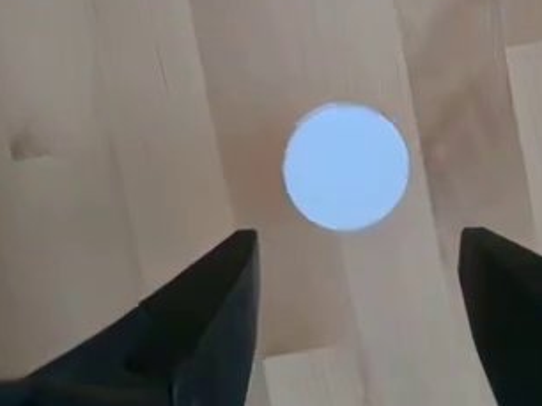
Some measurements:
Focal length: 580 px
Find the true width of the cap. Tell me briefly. To grasp the cap, the gripper must open about 4.5 centimetres.
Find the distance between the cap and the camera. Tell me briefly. The estimated depth of the cap from the camera is 20.2 centimetres.
